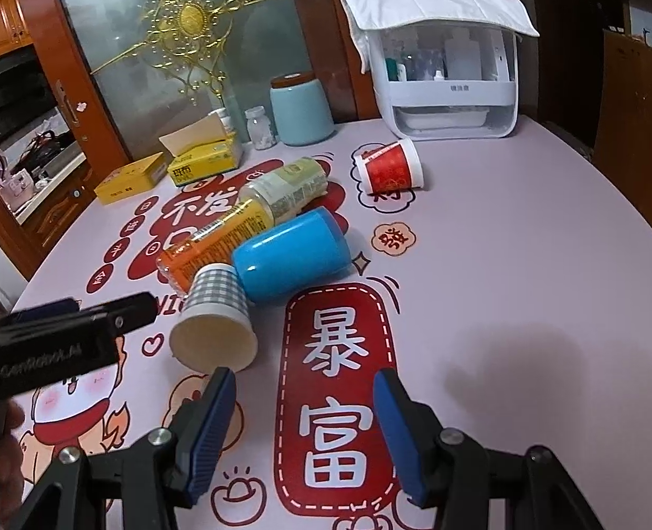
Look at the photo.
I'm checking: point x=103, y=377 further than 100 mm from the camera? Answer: Yes.
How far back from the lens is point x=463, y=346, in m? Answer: 0.242 m.
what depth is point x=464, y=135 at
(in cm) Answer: 51.2 cm.
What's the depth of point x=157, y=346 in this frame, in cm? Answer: 29.7 cm.
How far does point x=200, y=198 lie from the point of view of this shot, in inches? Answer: 20.4 in.
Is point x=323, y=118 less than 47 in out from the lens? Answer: Yes.
